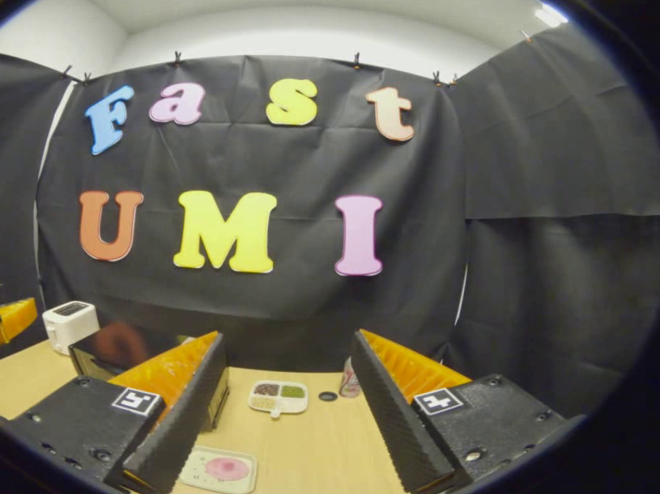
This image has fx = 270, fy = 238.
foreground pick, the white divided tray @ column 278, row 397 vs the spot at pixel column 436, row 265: white divided tray @ column 278, row 397
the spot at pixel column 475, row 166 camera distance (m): 0.801
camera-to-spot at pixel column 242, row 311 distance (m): 0.792
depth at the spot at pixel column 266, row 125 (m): 0.789
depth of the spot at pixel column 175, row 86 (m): 0.684
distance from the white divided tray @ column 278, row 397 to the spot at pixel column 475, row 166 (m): 1.064
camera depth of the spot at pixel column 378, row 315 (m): 0.859
